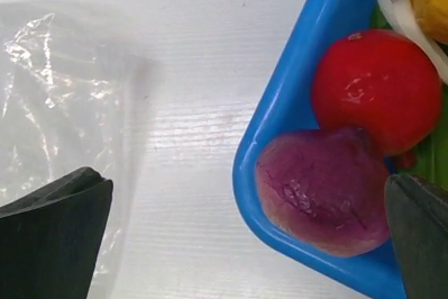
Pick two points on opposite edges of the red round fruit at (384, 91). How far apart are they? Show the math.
True size: about 7.0 cm
Edge pixels: (319, 63), (438, 115)
Size in pixels = sqrt((438 - 319)^2 + (115 - 63)^2) = 130 px
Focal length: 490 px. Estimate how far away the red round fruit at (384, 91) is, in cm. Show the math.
Depth = focal length * true size / size in pixels = 490 * 7.0 / 130 = 26.4 cm
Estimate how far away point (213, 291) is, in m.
0.39
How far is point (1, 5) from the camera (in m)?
0.47
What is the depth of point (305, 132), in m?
0.24
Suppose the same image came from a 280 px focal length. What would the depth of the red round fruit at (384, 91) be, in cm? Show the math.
Depth = focal length * true size / size in pixels = 280 * 7.0 / 130 = 15.1 cm
